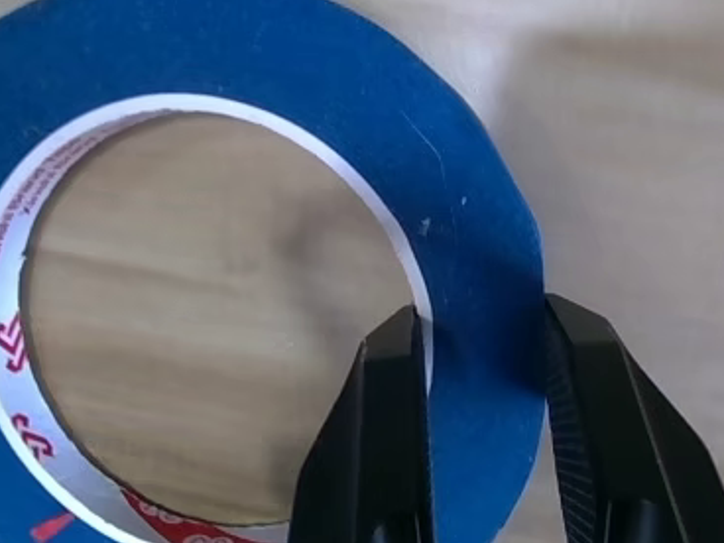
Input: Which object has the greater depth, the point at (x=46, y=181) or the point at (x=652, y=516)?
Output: That's the point at (x=46, y=181).
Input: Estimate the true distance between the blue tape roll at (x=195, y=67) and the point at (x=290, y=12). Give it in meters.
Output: Close to 0.020 m.
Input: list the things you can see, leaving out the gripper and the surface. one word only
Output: tape
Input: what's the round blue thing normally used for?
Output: sticking or sealing things
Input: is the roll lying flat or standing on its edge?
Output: lying flat
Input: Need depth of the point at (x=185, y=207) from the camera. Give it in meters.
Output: It's 0.162 m away.
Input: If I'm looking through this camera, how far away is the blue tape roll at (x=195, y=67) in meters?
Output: Approximately 0.146 m.
